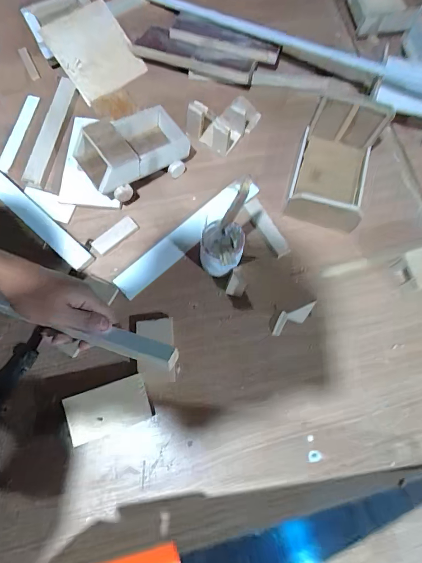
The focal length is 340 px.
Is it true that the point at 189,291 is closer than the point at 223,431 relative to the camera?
No

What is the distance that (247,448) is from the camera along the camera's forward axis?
1.625 feet

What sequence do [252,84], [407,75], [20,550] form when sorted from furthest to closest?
[252,84]
[407,75]
[20,550]

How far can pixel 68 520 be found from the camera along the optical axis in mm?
465

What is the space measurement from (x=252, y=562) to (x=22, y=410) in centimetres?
35.9

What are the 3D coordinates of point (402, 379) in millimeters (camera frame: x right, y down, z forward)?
(294, 151, 532)

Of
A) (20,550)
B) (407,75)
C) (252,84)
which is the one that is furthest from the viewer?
(252,84)

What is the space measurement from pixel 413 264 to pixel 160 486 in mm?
500

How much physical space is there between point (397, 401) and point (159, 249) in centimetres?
44.0

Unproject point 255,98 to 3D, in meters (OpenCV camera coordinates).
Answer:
(0.088, -0.364, 0.687)

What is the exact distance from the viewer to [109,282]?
0.56 m

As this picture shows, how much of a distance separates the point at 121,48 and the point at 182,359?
0.59m

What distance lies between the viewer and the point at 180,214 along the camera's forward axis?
59.5cm

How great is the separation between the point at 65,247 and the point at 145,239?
0.422ft

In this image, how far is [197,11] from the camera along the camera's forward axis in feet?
2.22

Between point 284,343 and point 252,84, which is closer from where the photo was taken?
point 284,343

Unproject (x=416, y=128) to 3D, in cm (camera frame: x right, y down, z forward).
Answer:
(39.0, -29.0, 65.6)

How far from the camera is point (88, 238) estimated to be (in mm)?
577

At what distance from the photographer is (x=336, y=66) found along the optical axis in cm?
65.4

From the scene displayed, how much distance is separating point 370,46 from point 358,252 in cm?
49.6

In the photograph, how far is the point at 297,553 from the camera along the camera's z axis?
0.37m

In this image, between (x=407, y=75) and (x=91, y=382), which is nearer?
(x=91, y=382)

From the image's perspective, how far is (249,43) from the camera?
66.6 cm
